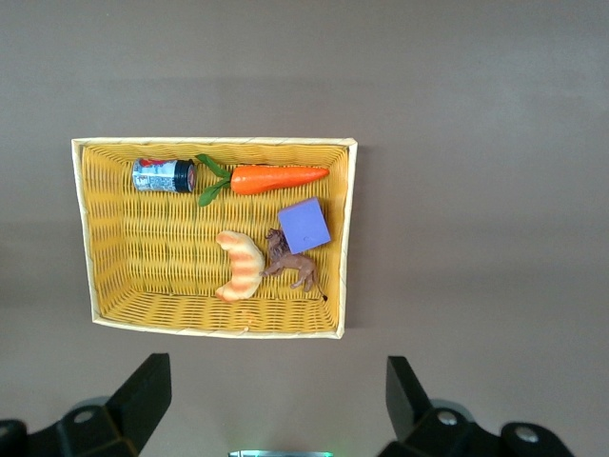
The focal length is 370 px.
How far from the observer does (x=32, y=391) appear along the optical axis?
26.02 inches

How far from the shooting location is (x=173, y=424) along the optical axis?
2.162 ft

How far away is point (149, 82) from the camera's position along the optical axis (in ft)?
1.777

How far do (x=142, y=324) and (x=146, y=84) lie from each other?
36.1 centimetres

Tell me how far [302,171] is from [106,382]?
0.514 metres

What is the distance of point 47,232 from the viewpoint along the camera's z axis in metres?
0.599

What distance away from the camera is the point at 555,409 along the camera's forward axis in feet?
2.011

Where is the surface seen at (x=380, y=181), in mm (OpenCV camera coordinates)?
(110, -73, 553)

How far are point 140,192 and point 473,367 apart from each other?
61.1 cm

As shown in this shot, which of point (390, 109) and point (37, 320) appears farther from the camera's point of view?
point (37, 320)

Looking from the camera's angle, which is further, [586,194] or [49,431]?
[586,194]

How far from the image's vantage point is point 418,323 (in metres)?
0.595

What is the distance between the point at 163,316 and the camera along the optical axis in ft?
1.884

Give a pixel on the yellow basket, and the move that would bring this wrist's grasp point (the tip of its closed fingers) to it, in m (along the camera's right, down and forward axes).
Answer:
(214, 143), offset (-0.110, -0.173, 0.317)

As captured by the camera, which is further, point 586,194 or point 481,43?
point 586,194

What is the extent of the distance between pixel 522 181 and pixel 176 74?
53.5cm

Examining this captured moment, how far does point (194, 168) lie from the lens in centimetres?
55.6

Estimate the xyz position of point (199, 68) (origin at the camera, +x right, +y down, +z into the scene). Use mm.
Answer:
(-157, -236, 534)
